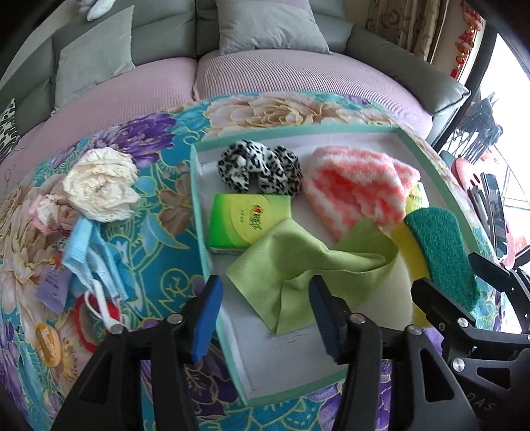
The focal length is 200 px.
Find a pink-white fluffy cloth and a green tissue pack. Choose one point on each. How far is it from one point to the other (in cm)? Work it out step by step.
Pink-white fluffy cloth: at (357, 188), depth ≈ 16.1 cm
Green tissue pack: at (248, 222), depth ≈ 15.4 cm
Difference across the image ≈ 9.7 cm
Depth difference = 16.1 − 15.4 = 0.7 cm
Total distance = √(difference across the image² + depth difference²) = √(9.7² + 0.7²) = 9.7 cm
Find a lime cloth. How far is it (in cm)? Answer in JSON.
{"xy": [308, 269], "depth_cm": 13.9}
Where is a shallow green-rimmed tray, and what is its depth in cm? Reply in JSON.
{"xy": [196, 199], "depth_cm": 16.1}
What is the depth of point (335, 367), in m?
0.127
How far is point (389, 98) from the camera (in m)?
0.420
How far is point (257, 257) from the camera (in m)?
0.136
